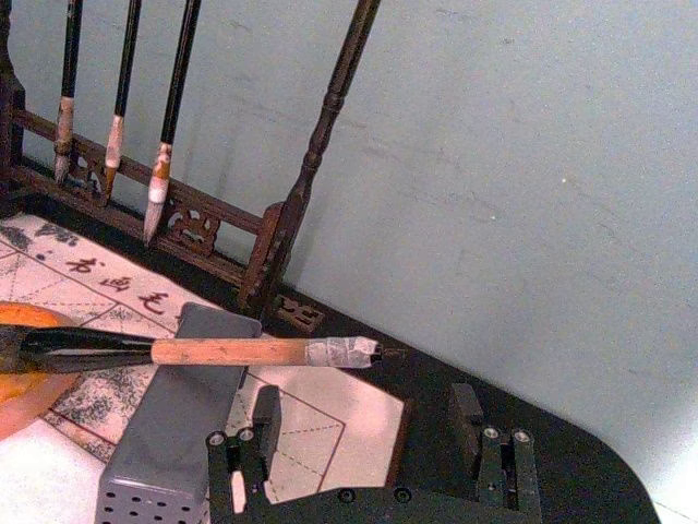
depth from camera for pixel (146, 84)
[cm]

That's 43 centimeters.

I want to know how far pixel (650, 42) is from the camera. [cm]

Around 31 centimeters.

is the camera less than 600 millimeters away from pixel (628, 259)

Yep.

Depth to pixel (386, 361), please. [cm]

About 41 centimeters from the camera.

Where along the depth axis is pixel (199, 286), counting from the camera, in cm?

I'd say 39 centimeters.

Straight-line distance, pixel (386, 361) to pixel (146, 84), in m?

roughly 0.36 meters

